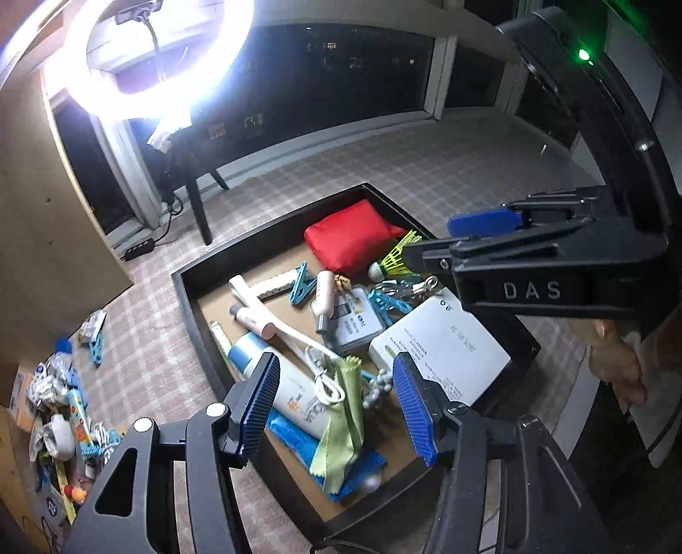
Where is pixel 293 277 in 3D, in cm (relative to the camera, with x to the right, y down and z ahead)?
(-5.4, -1.5, 32.4)

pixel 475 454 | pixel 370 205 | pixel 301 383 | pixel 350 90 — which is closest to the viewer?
pixel 475 454

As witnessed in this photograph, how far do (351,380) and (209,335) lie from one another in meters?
0.176

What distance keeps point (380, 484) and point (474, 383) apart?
14.3 centimetres

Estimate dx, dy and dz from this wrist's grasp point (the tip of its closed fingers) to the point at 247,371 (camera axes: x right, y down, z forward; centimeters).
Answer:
(-9.3, 5.0, 12.2)

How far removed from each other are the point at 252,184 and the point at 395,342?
1.308 ft

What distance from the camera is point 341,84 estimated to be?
47.1 cm

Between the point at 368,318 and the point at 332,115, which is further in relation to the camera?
the point at 332,115

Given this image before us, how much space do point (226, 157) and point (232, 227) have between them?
0.183m

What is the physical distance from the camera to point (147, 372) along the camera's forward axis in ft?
0.871

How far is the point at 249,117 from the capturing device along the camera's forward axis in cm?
41.6

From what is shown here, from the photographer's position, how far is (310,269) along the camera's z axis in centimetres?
34.1

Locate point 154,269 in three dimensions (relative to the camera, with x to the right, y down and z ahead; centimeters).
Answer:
(-29.9, -3.3, 35.4)

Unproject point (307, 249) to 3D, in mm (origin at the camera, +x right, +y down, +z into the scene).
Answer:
(-41, -56, 363)

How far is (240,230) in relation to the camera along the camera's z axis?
1.295 feet

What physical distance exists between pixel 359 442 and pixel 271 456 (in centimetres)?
8.8

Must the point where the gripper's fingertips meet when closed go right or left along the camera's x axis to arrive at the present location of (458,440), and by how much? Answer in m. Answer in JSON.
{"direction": "right", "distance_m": 0.035}

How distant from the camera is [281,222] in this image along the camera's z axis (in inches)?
13.21

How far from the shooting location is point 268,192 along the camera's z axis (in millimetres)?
445

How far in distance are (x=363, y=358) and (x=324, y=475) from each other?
135 mm

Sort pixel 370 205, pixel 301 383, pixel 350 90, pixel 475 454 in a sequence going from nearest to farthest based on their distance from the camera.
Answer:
1. pixel 475 454
2. pixel 301 383
3. pixel 370 205
4. pixel 350 90

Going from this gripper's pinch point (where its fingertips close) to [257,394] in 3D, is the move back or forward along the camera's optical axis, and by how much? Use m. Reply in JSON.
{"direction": "back", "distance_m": 0.045}

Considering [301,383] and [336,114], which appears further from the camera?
[336,114]

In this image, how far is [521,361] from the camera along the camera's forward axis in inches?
9.77

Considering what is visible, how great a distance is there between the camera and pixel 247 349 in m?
0.261

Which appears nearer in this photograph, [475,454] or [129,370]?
[475,454]

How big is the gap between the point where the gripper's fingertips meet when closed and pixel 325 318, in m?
0.140
